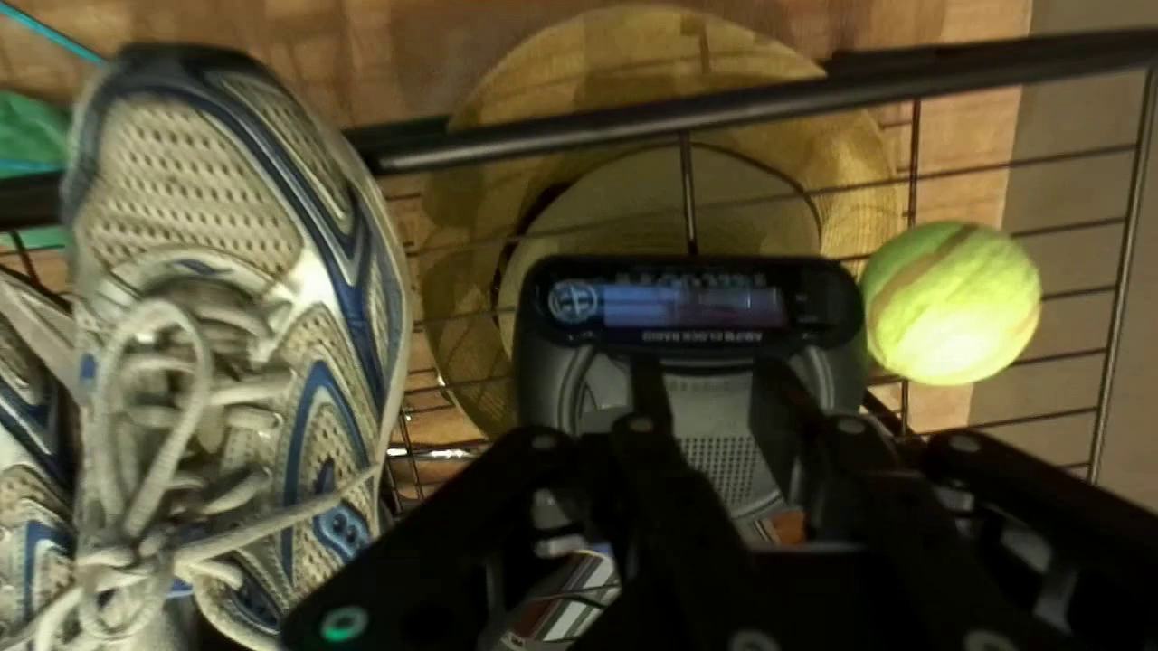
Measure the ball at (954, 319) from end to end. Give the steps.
True span ≈ 6.1 cm
Endpoints: (942, 222), (963, 383)
Span in pixels = √((963 - 942)² + (383 - 222)²) = 162 px
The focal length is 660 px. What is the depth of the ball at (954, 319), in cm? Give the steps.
Distance from the camera = focal length · true span / span in pixels = 660 · 6.1 / 162 = 24.9 cm
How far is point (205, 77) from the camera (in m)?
0.194
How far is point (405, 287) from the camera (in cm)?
25.9
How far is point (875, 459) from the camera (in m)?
0.115
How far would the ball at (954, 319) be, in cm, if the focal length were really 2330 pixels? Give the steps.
Distance from the camera = focal length · true span / span in pixels = 2330 · 6.1 / 162 = 87.7 cm
